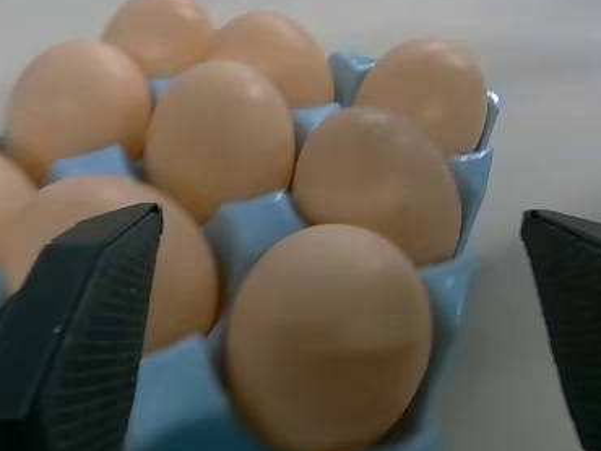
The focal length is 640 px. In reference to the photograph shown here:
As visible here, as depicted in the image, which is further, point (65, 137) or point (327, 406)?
point (65, 137)

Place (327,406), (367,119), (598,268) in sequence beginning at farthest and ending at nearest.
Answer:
(367,119), (327,406), (598,268)

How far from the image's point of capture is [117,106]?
17.2 centimetres

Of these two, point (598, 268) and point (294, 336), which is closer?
point (598, 268)

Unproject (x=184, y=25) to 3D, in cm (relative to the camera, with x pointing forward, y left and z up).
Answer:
(20.4, 3.8, 6.5)

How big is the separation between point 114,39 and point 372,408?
0.468ft

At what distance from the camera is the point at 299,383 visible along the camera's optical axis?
117 millimetres

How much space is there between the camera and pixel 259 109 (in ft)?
0.545

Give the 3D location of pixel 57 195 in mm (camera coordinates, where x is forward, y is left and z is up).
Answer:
(142, 54, 7)

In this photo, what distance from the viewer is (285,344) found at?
0.392ft

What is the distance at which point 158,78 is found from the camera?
19.2 centimetres

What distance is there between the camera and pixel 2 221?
5.71 inches

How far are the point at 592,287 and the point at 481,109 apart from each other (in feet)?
0.378

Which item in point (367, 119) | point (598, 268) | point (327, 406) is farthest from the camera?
point (367, 119)

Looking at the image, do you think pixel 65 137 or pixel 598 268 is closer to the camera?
pixel 598 268

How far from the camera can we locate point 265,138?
16.1 cm

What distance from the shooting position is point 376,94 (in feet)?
0.605

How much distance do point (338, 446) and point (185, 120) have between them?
9.0 centimetres

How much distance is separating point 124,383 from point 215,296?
0.057m

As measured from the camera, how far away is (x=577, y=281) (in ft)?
0.285

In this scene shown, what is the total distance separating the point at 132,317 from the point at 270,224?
6.8 cm

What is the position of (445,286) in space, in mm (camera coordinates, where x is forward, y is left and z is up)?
(145, -33, -14)

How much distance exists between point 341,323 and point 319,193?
46mm
